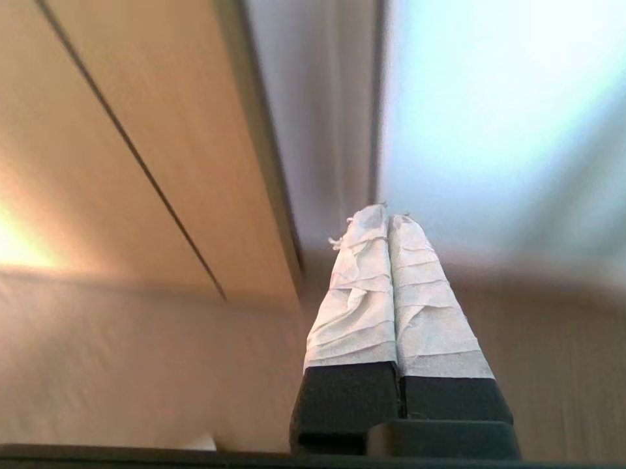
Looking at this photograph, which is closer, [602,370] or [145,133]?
[145,133]

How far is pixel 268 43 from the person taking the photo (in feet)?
1.63

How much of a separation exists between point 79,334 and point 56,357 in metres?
0.06

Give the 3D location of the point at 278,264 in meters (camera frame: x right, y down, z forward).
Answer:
(-0.054, 0.049, 0.696)

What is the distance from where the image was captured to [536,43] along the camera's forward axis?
451 mm

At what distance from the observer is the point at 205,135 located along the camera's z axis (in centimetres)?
48.2

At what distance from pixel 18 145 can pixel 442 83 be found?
54.8 centimetres

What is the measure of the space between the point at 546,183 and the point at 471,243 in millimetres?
198

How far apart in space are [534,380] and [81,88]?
83.0 cm

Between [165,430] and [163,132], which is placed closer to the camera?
[163,132]

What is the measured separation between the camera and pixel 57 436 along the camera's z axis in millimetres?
773

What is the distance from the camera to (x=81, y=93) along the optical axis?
47.0cm

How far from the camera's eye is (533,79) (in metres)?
0.48

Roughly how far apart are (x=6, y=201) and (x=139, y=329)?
1.073ft

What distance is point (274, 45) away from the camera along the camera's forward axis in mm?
497

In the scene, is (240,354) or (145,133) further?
(240,354)

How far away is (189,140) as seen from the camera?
494 mm

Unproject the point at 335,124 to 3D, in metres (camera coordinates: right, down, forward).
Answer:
(0.033, -0.151, 0.580)

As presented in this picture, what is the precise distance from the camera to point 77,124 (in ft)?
1.68

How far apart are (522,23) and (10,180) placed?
0.71 m

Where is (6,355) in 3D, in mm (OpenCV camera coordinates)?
(-604, 240, 871)
